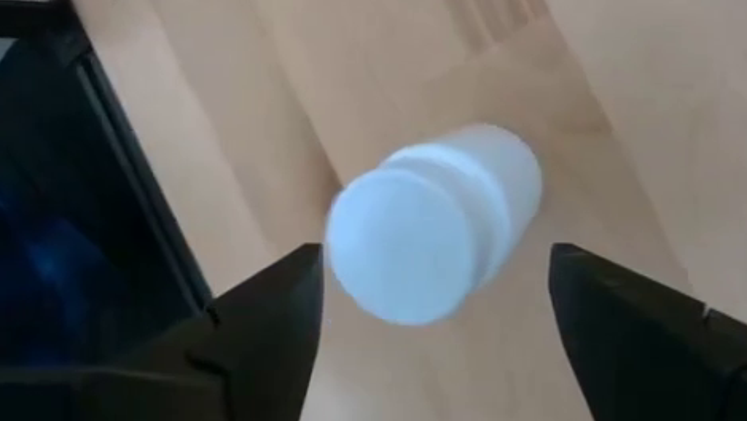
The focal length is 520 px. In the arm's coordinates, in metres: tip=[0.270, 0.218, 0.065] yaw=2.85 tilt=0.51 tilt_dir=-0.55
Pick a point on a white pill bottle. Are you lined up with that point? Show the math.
White pill bottle: at (430, 222)
Going straight down, the gripper lands at: (434, 262)
Error right in the picture ≈ 0.001 m
Error up in the picture ≈ 0.010 m
Picture right, in the arm's axes = (cos(yaw), sin(yaw)) = (cos(2.85), sin(2.85)) = (-0.958, 0.287)
Picture up, in the arm's axes = (-sin(yaw), cos(yaw)) = (-0.287, -0.958)
Move = error right × picture right + error up × picture up = 0.001 × (-0.958, 0.287) + 0.010 × (-0.287, -0.958) = (-0.004, -0.009) m
Target = tip + move = (0.270, 0.218) + (-0.004, -0.009) = (0.266, 0.209) m
Length of the move = √((-0.004)² + (-0.009)²) = 0.010 m
Lined up (within 0.02 m)? 0.010 < 0.02, so yes
